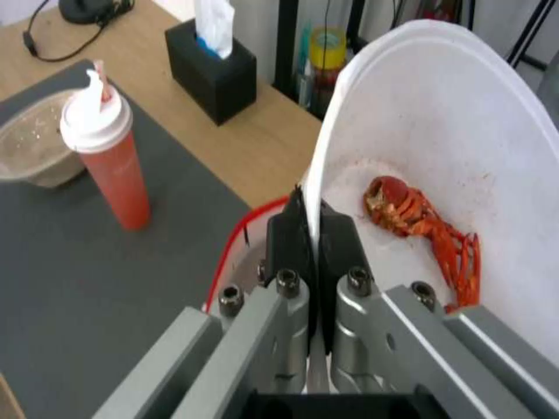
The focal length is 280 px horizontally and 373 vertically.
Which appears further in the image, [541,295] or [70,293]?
[70,293]

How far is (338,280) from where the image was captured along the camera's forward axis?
9.3 cm

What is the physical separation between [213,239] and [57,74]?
55.4cm

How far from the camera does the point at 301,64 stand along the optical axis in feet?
3.244

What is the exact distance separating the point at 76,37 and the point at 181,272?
677 millimetres

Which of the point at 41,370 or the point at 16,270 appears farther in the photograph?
the point at 16,270

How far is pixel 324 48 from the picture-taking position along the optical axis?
90.5 centimetres

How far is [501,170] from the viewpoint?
0.630 ft

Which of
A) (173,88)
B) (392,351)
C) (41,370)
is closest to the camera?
(392,351)

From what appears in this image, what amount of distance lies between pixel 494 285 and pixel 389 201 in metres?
0.088

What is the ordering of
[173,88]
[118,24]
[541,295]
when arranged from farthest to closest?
[118,24], [173,88], [541,295]

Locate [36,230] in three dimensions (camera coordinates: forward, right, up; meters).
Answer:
(0.503, -0.439, -0.029)

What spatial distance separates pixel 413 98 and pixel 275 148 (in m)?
0.486

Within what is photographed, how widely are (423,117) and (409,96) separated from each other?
19mm

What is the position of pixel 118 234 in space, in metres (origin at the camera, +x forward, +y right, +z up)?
(0.515, -0.298, -0.035)

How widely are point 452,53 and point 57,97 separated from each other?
0.701 m

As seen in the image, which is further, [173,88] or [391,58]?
[173,88]

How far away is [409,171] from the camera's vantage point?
22.1 centimetres

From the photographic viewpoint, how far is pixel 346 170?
0.206m

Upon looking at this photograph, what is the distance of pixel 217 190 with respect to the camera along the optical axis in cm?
58.4

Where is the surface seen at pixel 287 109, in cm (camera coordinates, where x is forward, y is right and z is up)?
(73.2, 1.9, 19.5)

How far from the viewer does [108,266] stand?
487mm

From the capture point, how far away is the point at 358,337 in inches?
3.43
